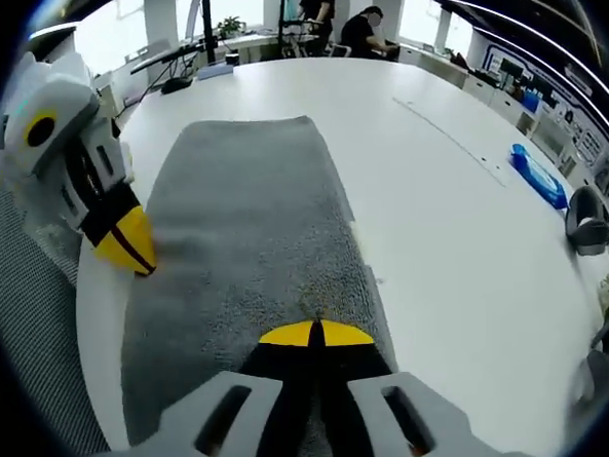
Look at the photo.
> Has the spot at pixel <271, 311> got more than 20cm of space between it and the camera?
No.
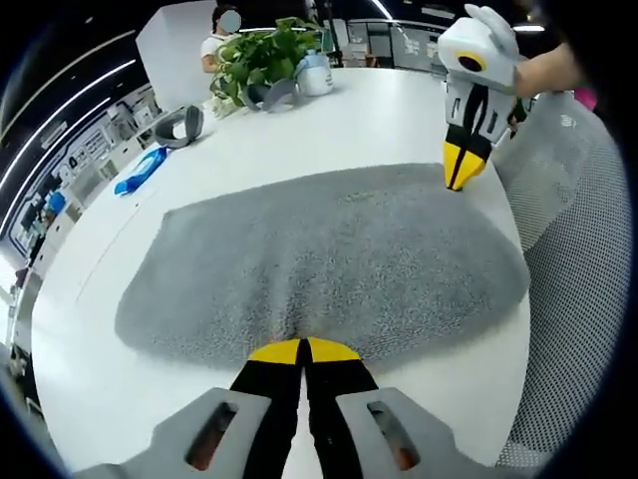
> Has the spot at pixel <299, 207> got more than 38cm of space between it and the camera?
No.
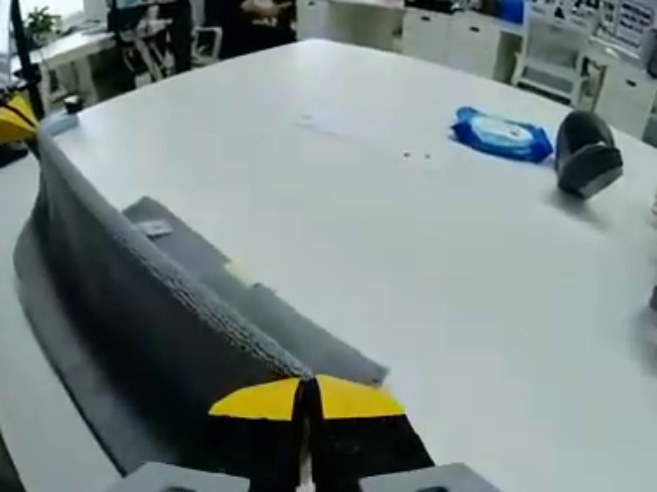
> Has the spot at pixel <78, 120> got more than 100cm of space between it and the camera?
No.
